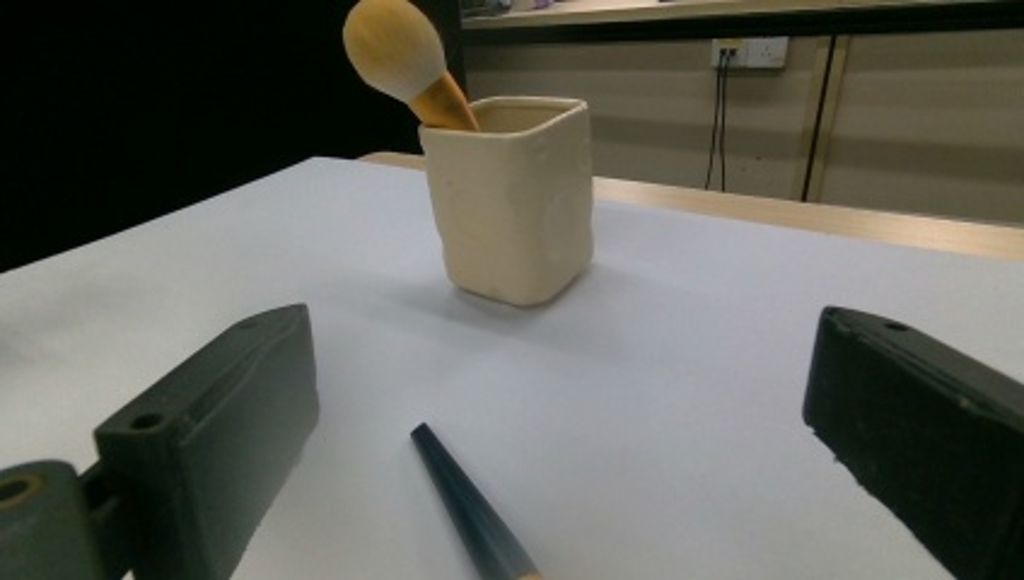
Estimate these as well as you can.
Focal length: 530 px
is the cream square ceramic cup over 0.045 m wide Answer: Yes.
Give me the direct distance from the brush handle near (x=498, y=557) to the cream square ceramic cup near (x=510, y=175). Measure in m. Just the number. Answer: 0.177
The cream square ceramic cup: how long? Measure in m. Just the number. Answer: 0.134
